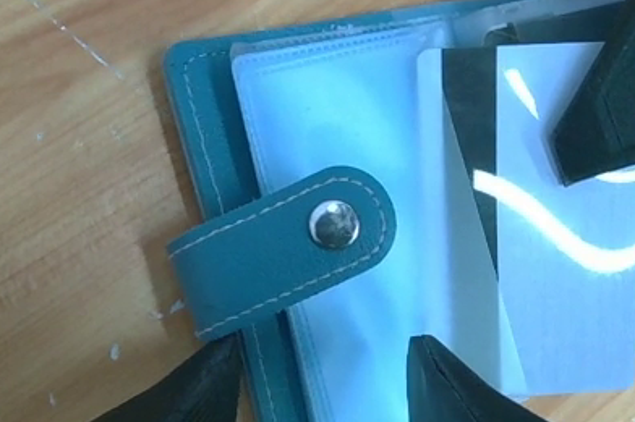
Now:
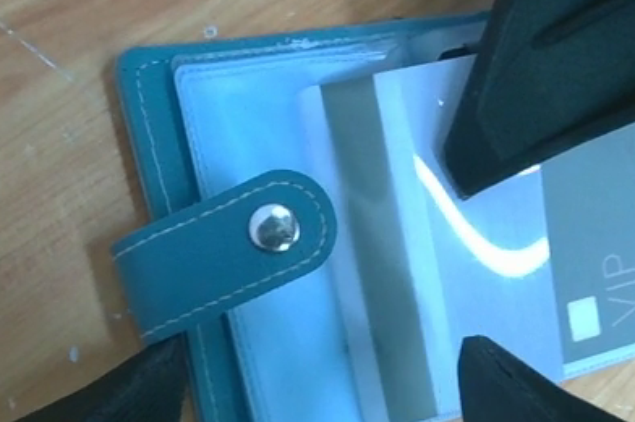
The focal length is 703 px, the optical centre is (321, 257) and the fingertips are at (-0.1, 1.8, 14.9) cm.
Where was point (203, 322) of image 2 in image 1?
[259, 319]
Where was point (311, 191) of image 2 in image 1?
[371, 187]
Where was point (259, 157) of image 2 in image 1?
[322, 151]
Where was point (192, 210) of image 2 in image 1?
[251, 207]
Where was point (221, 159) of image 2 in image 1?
[280, 153]
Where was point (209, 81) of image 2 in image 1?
[270, 72]
